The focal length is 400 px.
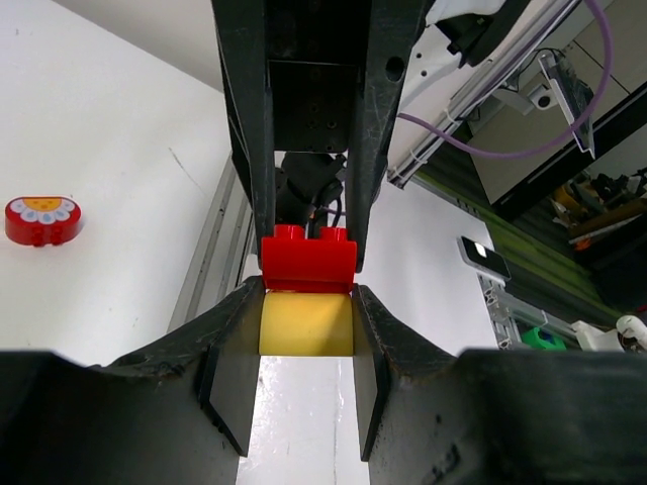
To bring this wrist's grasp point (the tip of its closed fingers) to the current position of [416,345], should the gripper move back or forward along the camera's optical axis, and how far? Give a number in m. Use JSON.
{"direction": "back", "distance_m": 0.063}

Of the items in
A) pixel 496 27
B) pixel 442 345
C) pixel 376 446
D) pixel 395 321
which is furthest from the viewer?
pixel 442 345

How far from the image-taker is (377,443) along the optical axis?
7.4 centimetres

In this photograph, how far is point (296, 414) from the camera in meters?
0.45

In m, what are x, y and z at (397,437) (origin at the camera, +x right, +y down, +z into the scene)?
(0.011, 0.028, 0.057)

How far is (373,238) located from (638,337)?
63.7 centimetres

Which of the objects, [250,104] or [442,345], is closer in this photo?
[250,104]

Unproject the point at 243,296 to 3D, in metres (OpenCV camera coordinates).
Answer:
(-0.025, 0.016, 0.123)

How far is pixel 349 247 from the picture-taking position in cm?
13.6

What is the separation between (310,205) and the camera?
1.866 ft

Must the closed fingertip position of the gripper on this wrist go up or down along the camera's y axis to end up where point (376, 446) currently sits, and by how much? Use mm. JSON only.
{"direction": "down", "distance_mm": 22}

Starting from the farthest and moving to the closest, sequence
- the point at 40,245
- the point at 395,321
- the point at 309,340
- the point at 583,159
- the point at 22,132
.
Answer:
the point at 583,159
the point at 22,132
the point at 40,245
the point at 309,340
the point at 395,321

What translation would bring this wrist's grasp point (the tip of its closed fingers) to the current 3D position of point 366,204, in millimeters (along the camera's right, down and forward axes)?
(23, -33, 10)

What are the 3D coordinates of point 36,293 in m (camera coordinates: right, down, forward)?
(-0.275, 0.045, 0.376)

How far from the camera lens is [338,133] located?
20.6 centimetres

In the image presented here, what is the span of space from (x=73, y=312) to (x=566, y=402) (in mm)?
444

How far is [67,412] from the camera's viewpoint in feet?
0.13

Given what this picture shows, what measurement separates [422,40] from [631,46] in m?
3.29

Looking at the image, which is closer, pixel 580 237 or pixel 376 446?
pixel 376 446

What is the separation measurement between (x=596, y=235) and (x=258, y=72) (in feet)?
16.55

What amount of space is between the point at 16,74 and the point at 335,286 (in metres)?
0.60

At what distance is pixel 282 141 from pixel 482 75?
2.103 ft

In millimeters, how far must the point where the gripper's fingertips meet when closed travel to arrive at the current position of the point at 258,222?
34

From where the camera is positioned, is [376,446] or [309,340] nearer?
[376,446]

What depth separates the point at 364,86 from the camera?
15.3cm

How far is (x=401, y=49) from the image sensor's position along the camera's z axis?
151 mm

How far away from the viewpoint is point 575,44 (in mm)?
3325
